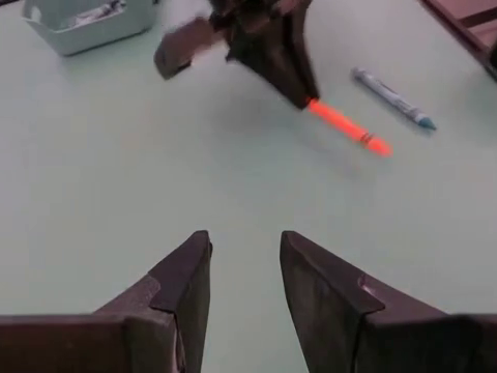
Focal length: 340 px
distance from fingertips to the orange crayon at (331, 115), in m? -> 0.218 m
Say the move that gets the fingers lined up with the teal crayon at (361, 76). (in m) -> right by 0.125 m, up by 0.049 m
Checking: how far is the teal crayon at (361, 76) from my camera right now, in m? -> 0.308 m
